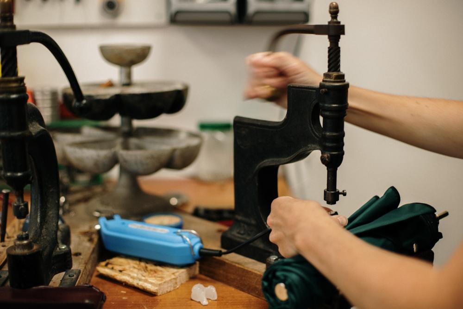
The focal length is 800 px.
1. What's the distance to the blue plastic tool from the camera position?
approx. 1.38m
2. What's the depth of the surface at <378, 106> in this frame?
approx. 1.41m
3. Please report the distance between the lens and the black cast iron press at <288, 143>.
approx. 1.31m
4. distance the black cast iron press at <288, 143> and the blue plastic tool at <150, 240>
approx. 0.30m
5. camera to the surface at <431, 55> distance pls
approx. 1.50m
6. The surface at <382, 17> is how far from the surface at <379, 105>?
approx. 0.27m
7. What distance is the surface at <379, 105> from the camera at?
approx. 1.41m
